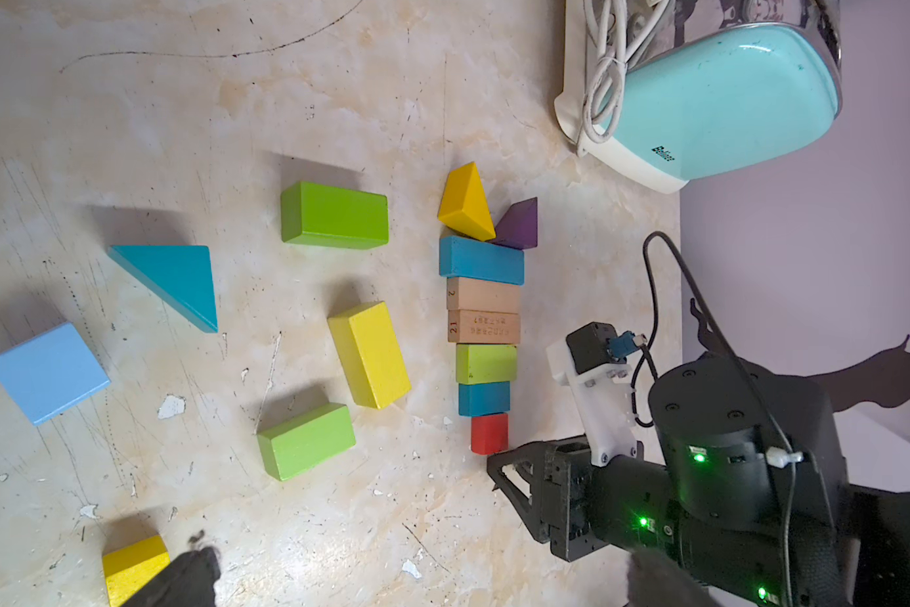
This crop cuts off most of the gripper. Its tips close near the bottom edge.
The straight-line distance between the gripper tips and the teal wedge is 7 in.
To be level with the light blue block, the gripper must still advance 4 in.
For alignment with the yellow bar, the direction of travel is left.
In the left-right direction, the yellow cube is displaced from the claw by 5 in to the left.
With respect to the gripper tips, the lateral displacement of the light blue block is 6 in to the left.
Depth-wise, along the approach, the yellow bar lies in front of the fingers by 7 in.
